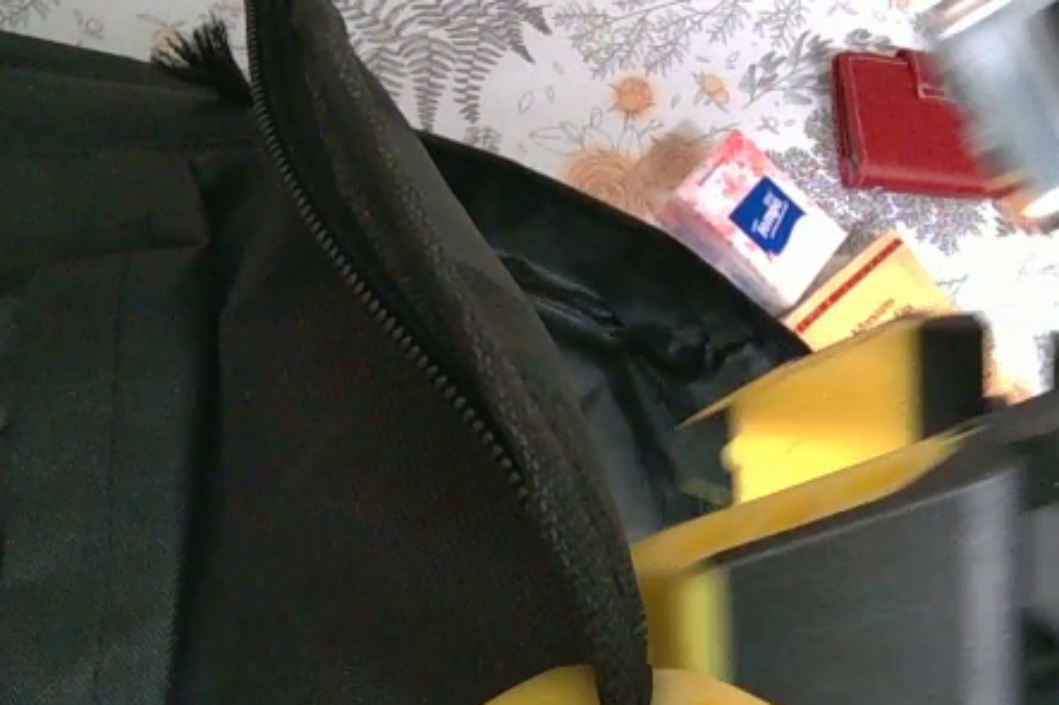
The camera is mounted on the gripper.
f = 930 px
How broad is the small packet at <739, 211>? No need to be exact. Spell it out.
eight centimetres

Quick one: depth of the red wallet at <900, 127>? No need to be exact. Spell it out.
forty-eight centimetres

